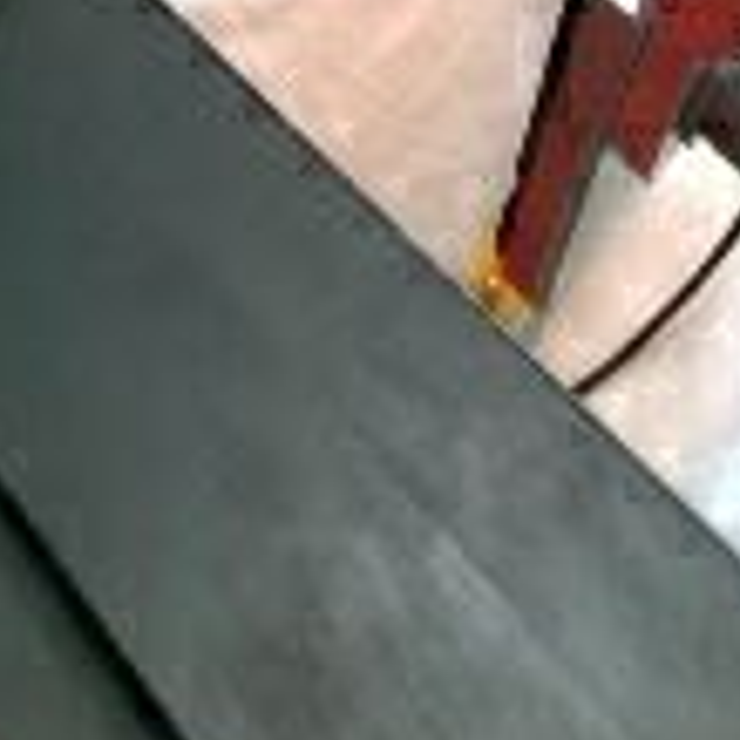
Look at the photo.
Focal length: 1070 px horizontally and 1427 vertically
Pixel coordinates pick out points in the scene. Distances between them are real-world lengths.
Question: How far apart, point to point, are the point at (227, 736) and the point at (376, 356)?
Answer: It comes to 14.3cm.

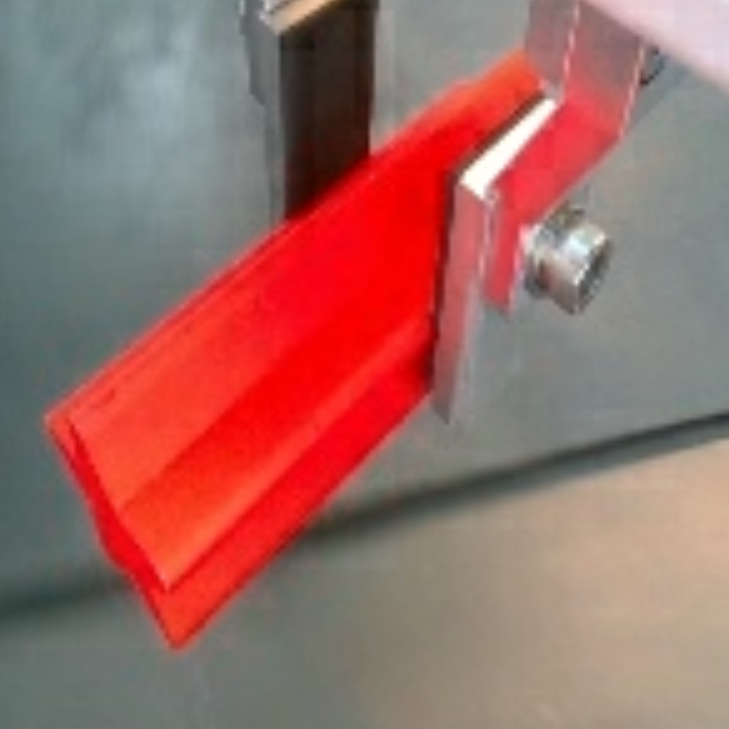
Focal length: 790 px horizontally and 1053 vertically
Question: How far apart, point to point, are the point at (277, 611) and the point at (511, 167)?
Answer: It comes to 22.3cm.

